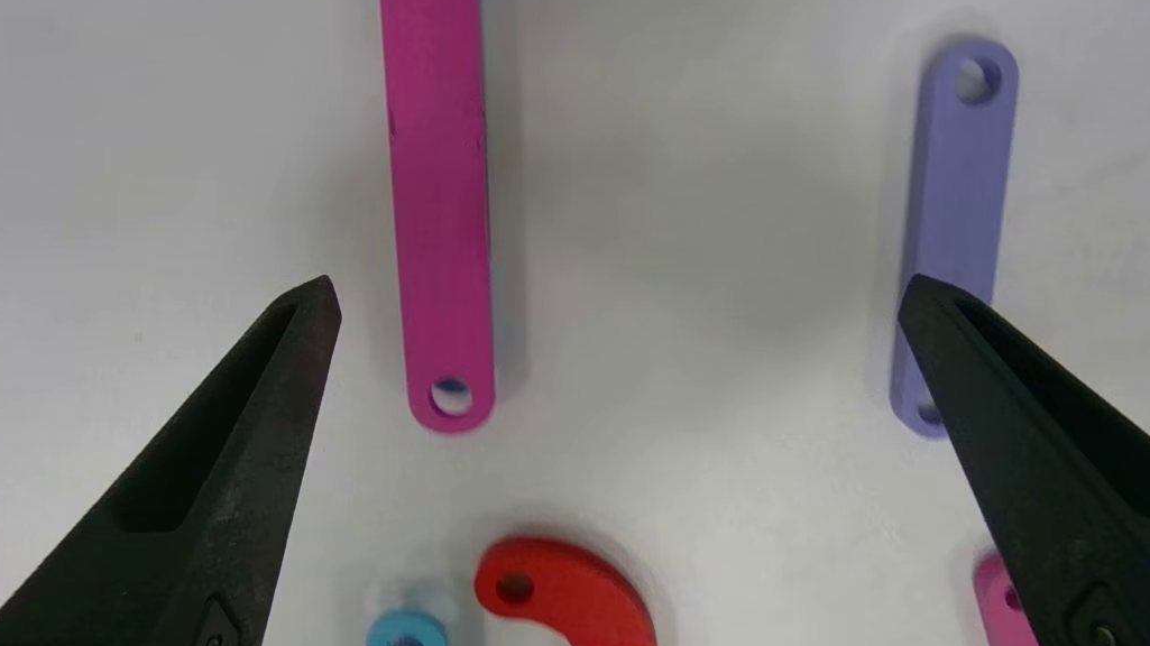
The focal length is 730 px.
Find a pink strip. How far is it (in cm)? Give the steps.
Location: (430, 230)
Endpoints: (392, 183), (486, 178)
Apparent size = √((486 − 392)² + (183 − 178)²) = 94 px
True size ≈ 2.0 cm
Depth = focal length × true size / apparent size = 730 × 2.0 / 94 = 15.5 cm
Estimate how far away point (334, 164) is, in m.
0.168
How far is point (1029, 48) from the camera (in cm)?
15.7
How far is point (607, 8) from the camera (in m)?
0.159
